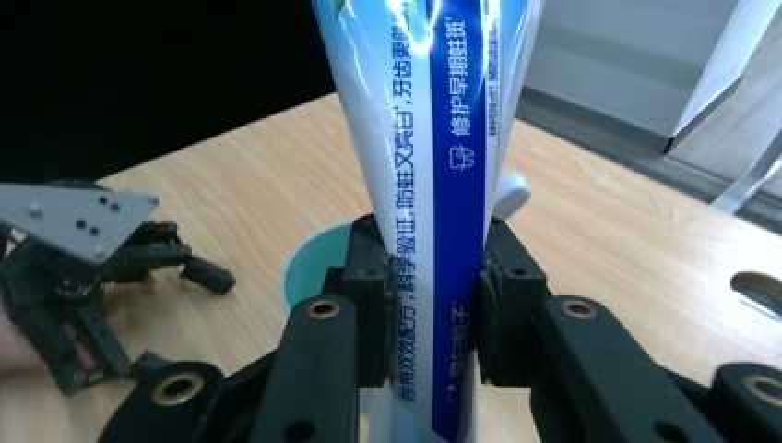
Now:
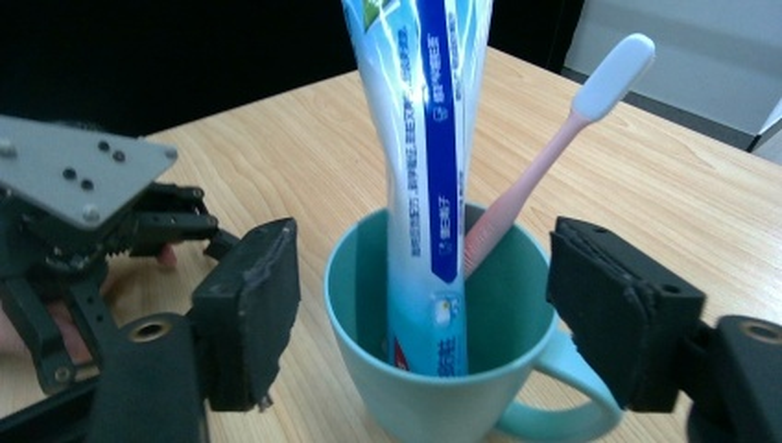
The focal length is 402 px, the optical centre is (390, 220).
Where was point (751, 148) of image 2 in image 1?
[666, 150]
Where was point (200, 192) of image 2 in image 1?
[174, 226]
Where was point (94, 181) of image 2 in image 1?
[99, 228]
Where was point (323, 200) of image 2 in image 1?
[279, 224]
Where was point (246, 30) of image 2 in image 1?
[201, 63]
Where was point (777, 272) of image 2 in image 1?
[629, 260]
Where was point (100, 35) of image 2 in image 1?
[57, 75]
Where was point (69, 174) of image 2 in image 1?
[80, 224]
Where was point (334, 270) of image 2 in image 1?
[288, 279]
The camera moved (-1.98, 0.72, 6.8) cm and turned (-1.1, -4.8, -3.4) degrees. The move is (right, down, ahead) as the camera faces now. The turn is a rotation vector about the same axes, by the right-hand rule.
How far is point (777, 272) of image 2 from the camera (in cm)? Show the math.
Same point in image 1: (629, 260)
Lens distortion: small
Without the rotation = (629, 260) rotated by (1.1, 4.8, 3.4) degrees = (674, 270)
Parallax in x = 674 − 777 = -103 px
Pixels from centre = 674 − 390 = 284 px
Depth = (focal length × move right − pixels from centre × move ahead) ÷ parallax = (402 × (-1.98) − 284 × 6.8) ÷ (-103) = (-795.96 − 1931.2) ÷ (-103) = -2727.16 ÷ (-103) = 26.5 cm
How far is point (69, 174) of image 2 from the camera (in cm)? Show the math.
Same point in image 1: (80, 224)
Lens distortion: small
Without the rotation = (80, 224) rotated by (1.1, 4.8, 3.4) degrees = (131, 200)
Parallax in x = 131 − 69 = 62 px
Pixels from centre = 131 − 390 = -259 px
Depth = (focal length × move right − pixels from centre × move ahead) ÷ parallax = (402 × (-1.98) − (-259) × 6.8) ÷ 62 = (-795.96 − (-1761.2)) ÷ 62 = 965.24 ÷ 62 = 15.6 cm
